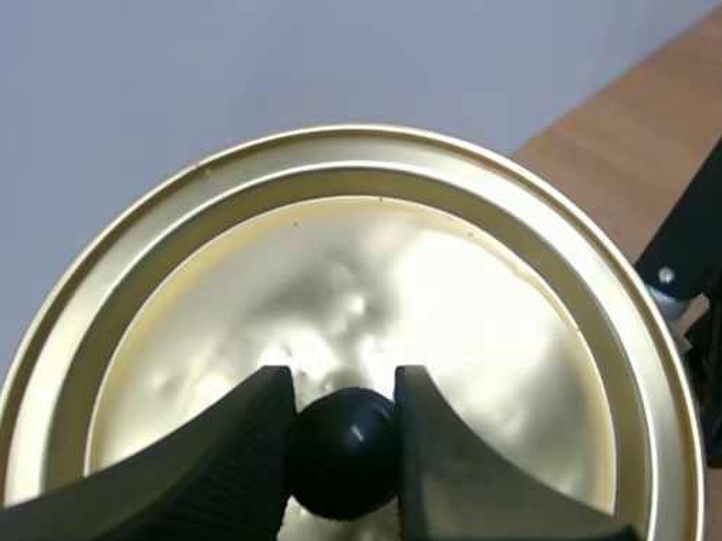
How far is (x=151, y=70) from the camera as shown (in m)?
0.30

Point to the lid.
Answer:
(365, 266)

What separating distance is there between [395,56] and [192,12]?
0.475 ft

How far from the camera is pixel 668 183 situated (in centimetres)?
45.4

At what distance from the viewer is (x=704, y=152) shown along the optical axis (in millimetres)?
462

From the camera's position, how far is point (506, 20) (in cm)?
41.8

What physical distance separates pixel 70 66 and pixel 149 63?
0.04m

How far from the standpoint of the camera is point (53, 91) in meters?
0.28

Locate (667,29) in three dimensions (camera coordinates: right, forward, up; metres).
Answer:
(0.321, 0.544, 0.254)

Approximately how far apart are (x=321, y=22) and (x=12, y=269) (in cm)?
23.3

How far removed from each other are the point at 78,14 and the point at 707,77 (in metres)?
0.54

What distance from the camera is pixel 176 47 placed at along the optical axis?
302mm

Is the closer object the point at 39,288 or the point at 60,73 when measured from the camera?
the point at 60,73

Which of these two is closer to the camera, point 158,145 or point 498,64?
point 158,145

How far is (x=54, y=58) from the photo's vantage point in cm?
27.5

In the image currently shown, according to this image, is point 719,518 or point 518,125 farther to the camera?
point 518,125

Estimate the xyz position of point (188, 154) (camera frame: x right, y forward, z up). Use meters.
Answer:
(-0.105, 0.345, 0.072)

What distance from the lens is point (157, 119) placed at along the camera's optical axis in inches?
12.63
